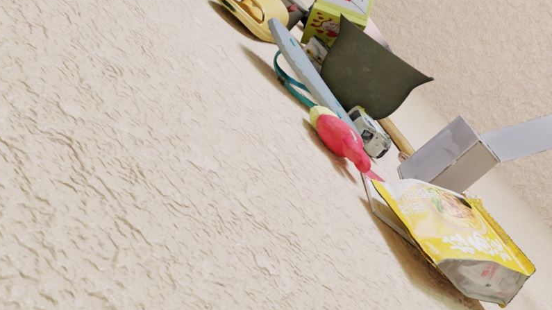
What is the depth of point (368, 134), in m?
1.121
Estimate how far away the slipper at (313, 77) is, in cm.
105.4
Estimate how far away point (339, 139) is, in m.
0.922
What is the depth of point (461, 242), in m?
0.844
